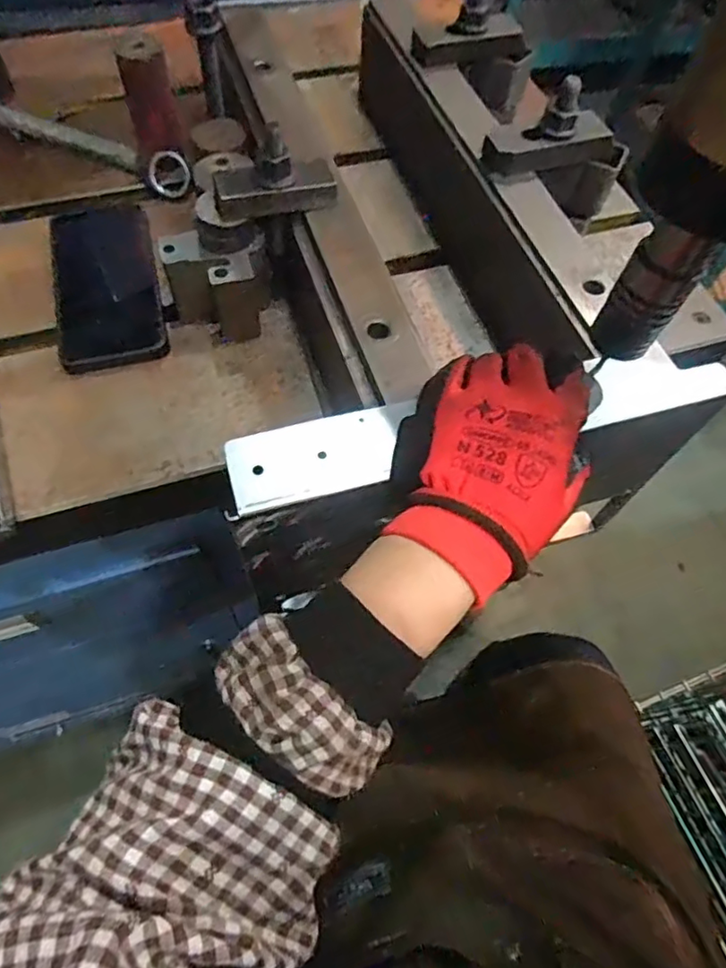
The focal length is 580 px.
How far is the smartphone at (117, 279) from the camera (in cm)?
46.7
